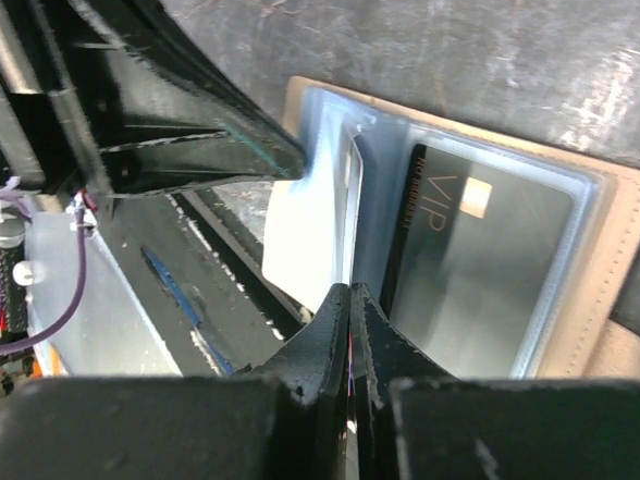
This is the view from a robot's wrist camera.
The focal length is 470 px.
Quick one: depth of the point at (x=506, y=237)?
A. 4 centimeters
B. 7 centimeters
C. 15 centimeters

C. 15 centimeters

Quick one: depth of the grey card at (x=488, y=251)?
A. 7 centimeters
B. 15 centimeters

B. 15 centimeters

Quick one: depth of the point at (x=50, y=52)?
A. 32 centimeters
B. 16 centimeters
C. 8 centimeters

B. 16 centimeters

